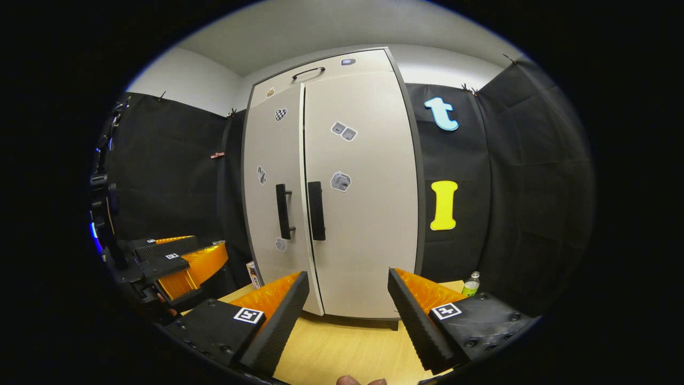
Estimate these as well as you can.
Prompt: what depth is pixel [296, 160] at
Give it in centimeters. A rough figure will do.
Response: Approximately 41 centimeters.

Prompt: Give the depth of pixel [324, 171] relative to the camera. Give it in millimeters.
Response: 408 millimeters, roughly.

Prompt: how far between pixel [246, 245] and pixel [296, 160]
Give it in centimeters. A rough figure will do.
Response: About 117 centimeters, straight-line.

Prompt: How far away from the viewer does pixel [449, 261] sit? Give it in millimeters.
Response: Estimated at 895 millimeters.

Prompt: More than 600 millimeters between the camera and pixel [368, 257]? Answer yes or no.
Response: No

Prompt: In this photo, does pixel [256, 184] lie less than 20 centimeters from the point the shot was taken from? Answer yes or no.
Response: No

